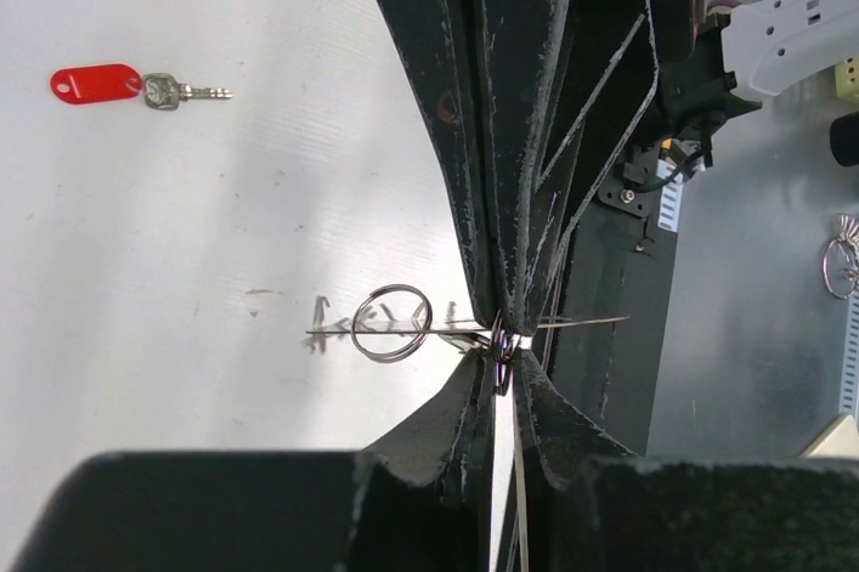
Can you confirm the red-headed key at 96,84 lies to the right of the end effector? Write 1 for yes and 0 for no. 0
Does the TCP fall short of the red-headed key at 96,84 after 5.1 in along its heading? Write 1 for yes and 0 for no. 1
